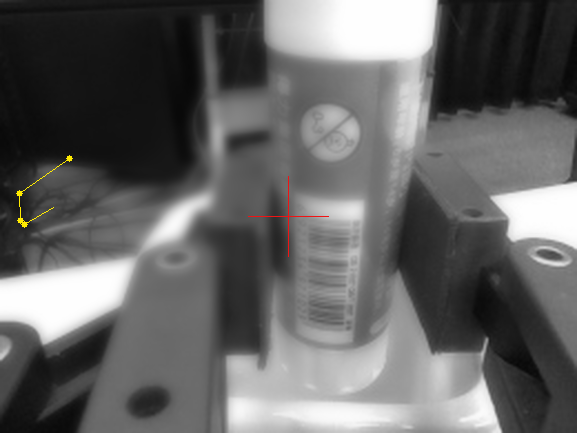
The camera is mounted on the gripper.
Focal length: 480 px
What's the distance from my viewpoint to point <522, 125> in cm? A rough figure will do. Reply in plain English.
In this image, the depth of point <522, 125> is roughly 225 cm.
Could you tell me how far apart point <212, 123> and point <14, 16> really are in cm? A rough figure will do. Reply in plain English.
In the real scene, point <212, 123> and point <14, 16> are separated by 79 cm, point to point.
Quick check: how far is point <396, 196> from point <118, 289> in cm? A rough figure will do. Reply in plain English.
The segment joining point <396, 196> and point <118, 289> has a length of 25 cm.
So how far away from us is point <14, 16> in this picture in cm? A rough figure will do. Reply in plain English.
The camera depth at point <14, 16> is 78 cm.
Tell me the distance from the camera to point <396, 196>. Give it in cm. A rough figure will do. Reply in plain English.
Relative to the camera, point <396, 196> sits at a depth of 8 cm.
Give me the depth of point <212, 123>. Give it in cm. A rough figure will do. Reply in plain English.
Looking through the camera, point <212, 123> is about 155 cm away.
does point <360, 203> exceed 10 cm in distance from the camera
No.
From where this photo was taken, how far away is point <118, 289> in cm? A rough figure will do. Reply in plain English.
From the lens, point <118, 289> is about 30 cm away.
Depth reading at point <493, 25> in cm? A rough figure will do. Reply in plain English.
The estimated depth of point <493, 25> from the camera is 214 cm.
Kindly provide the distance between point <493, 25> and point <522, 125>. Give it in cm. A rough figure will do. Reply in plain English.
The direct distance between point <493, 25> and point <522, 125> works out to 48 cm.
